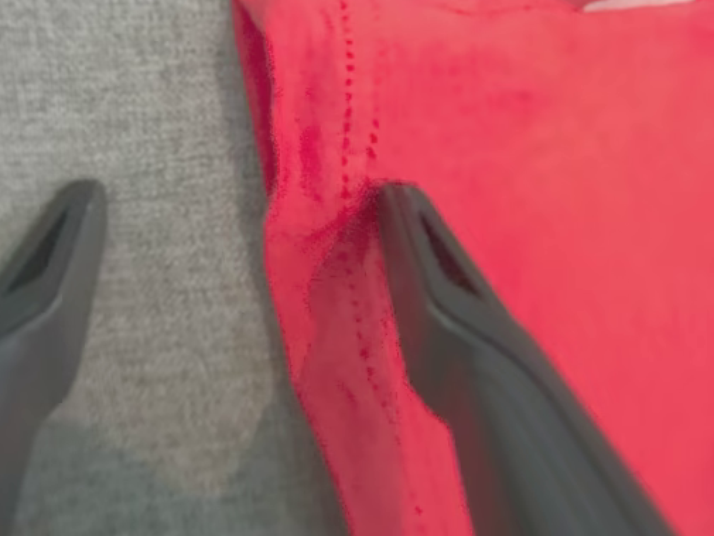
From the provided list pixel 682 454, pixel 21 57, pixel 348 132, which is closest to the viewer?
pixel 21 57

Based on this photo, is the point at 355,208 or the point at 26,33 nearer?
the point at 26,33

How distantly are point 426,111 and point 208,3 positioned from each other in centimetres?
3.9

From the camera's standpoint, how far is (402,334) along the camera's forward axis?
93mm

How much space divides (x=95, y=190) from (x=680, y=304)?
0.361 feet

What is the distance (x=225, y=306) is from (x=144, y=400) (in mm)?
17

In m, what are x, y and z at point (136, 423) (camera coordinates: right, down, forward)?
(-0.029, 0.021, 0.091)

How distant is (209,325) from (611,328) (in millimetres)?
74

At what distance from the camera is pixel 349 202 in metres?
0.106

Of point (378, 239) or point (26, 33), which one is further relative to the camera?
point (378, 239)

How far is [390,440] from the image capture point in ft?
0.358

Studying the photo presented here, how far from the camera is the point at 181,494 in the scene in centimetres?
9.4

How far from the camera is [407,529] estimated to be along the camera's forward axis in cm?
11.1

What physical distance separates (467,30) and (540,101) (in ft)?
0.063

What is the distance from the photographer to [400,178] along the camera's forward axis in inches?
4.35

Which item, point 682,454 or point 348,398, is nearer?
point 348,398

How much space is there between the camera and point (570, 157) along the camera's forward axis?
0.129 m

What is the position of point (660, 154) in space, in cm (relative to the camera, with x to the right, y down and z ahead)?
(5.6, -2.2, 14.1)

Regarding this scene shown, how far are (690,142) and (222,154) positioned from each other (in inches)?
3.80

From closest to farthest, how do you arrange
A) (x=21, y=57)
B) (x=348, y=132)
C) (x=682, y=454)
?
(x=21, y=57) < (x=348, y=132) < (x=682, y=454)

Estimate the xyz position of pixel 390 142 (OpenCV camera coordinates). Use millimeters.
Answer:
(5, -20, 109)

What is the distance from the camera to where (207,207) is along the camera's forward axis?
9.5 cm

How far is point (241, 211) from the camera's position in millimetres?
98
